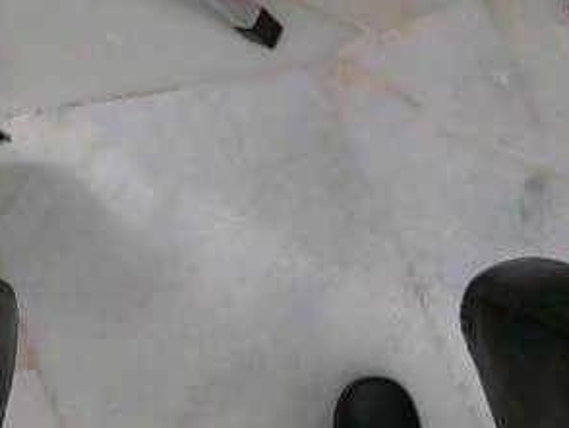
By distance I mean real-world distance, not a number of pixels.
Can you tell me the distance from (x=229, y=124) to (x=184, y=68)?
0.205 feet

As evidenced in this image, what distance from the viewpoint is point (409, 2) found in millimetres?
678

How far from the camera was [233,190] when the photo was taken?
2.167ft

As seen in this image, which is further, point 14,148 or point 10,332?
point 14,148

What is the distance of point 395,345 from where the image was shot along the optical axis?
2.107 feet

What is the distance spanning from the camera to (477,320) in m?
0.103

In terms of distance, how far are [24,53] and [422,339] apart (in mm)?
416

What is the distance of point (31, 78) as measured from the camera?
2.219ft

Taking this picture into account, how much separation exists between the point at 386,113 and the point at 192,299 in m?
0.220

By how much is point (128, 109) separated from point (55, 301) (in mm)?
175

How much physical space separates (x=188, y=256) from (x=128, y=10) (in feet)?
0.722

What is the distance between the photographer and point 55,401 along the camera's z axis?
642 millimetres

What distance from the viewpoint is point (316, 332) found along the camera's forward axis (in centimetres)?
64.5

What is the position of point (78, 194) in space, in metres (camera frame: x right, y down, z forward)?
(-0.175, -0.016, 0.663)

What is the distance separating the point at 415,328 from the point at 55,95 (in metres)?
0.360

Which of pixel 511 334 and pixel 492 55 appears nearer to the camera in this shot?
pixel 511 334

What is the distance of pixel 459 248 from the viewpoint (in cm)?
65.1

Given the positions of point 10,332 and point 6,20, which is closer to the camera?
point 10,332

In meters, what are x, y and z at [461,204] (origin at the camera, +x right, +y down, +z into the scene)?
(0.141, -0.006, 0.656)

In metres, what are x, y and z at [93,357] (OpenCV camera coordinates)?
(-0.158, 0.121, 0.646)

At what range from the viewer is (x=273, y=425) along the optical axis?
0.636 m
